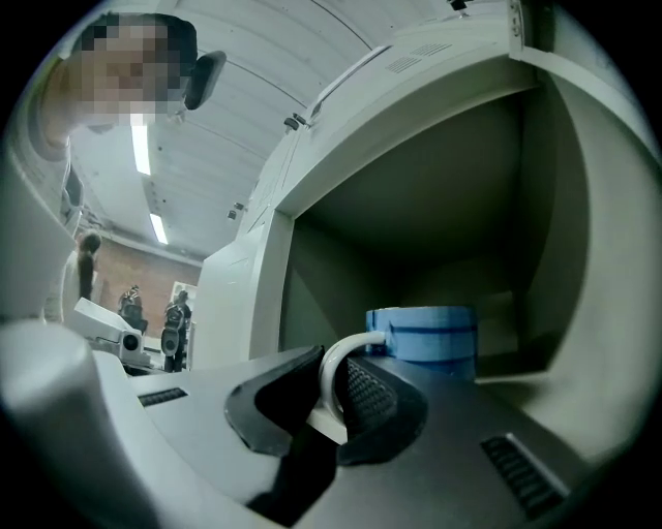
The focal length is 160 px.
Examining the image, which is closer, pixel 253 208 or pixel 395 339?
pixel 395 339

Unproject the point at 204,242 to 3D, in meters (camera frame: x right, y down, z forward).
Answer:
(-3.008, -0.514, 3.079)

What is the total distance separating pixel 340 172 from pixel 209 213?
3.10m

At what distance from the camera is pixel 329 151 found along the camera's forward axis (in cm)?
11.2

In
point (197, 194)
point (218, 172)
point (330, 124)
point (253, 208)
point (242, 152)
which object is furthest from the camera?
point (197, 194)

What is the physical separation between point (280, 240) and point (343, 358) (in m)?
0.13

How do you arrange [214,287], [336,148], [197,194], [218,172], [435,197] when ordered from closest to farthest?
[336,148] < [435,197] < [214,287] < [218,172] < [197,194]

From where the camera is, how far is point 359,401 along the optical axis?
0.07 m

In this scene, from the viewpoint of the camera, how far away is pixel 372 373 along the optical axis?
7.1cm

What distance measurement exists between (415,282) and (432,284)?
1.93 inches

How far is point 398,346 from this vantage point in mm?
88

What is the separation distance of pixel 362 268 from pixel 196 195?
110.02 inches

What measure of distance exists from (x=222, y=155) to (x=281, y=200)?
204.3 centimetres

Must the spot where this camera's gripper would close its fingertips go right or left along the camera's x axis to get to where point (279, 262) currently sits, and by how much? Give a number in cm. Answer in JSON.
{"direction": "left", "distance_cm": 4.7}

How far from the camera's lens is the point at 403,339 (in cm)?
8.7

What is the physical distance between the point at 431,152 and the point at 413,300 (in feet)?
1.23

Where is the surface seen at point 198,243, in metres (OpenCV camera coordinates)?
(-3.222, -0.500, 3.083)

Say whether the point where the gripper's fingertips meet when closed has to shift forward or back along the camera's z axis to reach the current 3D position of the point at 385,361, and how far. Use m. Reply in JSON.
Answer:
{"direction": "back", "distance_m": 0.022}

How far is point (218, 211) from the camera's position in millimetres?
2233

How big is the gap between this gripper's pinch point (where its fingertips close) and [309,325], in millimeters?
97

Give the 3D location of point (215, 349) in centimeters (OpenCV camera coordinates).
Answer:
(-15.7, 11.6, 16.7)

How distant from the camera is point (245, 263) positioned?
18.3cm

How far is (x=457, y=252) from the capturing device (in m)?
0.29

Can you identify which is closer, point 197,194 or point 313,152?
point 313,152

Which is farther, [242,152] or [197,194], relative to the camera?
[197,194]

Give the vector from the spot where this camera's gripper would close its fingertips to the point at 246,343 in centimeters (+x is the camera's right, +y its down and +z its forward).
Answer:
(-7.1, 2.0, 1.7)

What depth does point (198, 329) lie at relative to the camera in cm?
22.8
